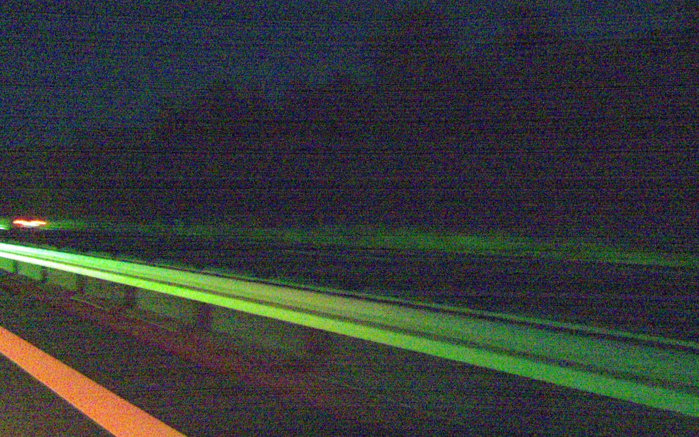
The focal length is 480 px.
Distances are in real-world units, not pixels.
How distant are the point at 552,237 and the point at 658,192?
5.19 metres

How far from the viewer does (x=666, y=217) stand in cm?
2255

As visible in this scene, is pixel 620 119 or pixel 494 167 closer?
pixel 620 119

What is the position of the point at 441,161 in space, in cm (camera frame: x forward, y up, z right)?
(3075, 358, 597)

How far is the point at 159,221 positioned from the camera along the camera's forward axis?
53648 mm

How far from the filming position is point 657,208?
2269 centimetres

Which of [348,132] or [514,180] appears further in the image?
[348,132]

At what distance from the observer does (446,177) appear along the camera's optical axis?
30.0 m

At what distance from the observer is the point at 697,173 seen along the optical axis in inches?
856

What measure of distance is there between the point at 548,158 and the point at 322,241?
46.9 ft

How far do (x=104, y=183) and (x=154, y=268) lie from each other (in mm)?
61616

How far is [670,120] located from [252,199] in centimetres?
3070

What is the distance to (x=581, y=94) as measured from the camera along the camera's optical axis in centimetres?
2540

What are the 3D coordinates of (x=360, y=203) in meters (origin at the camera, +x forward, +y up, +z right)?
(34.20, 1.01, 0.76)

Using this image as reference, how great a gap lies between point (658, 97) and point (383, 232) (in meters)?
16.5

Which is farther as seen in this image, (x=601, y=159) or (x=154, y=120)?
(x=154, y=120)

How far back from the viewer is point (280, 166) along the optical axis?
129 feet

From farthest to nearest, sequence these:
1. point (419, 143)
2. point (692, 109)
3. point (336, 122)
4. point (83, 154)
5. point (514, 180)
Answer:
point (83, 154)
point (336, 122)
point (419, 143)
point (514, 180)
point (692, 109)

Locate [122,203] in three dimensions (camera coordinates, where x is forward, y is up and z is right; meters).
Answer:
(59.40, 1.84, -28.26)

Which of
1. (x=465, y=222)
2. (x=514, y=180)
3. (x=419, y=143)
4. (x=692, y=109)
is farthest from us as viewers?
(x=419, y=143)

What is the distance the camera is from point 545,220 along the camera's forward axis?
25710mm

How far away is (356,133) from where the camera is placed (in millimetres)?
36406

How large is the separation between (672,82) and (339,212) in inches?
864
